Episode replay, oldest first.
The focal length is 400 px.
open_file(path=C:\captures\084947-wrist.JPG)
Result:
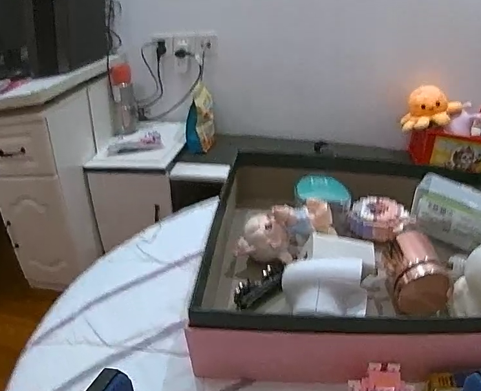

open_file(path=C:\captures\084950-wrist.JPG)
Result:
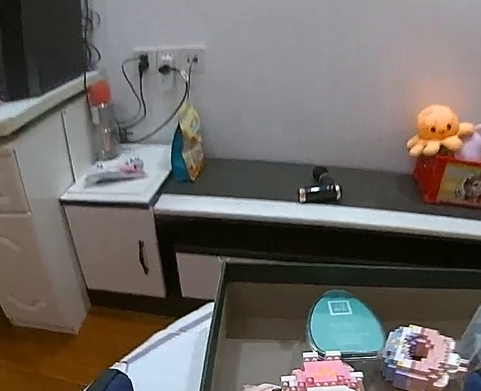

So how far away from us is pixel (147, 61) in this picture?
1.281m.
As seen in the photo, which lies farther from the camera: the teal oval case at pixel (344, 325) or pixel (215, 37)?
Pixel (215, 37).
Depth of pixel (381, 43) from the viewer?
1.154m.
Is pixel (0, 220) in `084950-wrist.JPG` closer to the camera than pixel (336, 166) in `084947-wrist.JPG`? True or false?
False.
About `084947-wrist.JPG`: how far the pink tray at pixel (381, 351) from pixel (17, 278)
1.578m.
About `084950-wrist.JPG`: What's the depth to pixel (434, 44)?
1.119m.
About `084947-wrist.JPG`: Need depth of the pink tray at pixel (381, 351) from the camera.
0.207m.
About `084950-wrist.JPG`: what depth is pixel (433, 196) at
1.123m.
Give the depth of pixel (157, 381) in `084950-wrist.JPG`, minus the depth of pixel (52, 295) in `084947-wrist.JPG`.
-1.072m.
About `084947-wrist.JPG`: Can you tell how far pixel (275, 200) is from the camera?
0.420m.
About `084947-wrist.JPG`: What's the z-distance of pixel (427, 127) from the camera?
1.195m.
